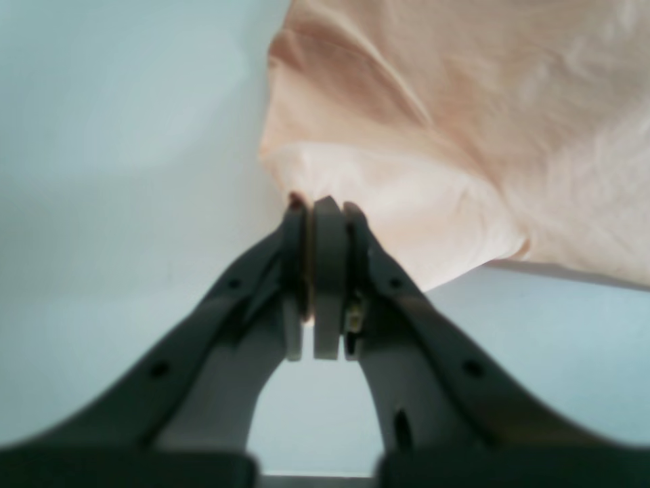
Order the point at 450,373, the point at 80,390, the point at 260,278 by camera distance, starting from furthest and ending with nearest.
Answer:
the point at 80,390
the point at 260,278
the point at 450,373

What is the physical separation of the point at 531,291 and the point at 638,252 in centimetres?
6.9

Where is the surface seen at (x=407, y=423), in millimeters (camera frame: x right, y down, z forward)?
(17, 37, 76)

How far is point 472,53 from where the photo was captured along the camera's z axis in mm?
232

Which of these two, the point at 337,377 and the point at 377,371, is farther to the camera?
the point at 337,377

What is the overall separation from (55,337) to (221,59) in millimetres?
204

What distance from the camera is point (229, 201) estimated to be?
0.764ft

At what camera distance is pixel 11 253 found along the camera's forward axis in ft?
0.73

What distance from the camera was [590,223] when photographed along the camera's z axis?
0.23 metres

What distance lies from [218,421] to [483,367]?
0.05 metres

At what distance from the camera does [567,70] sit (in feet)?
0.75

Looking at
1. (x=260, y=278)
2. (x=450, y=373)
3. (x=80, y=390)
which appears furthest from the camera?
(x=80, y=390)

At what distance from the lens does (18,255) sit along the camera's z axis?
223 millimetres

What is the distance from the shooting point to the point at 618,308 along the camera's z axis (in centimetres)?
23.5

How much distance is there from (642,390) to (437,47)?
0.25m

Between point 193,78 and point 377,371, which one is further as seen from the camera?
point 193,78

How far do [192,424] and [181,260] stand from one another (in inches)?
7.12

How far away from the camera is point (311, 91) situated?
0.740 ft

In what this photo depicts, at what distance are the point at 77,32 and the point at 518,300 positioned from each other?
0.34 metres

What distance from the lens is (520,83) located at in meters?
0.23

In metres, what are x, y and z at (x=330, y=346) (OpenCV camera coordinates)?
(0.002, 0.029, 0.104)

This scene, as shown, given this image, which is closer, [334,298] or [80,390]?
[334,298]

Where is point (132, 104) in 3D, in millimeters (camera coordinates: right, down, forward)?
(-127, -92, 241)
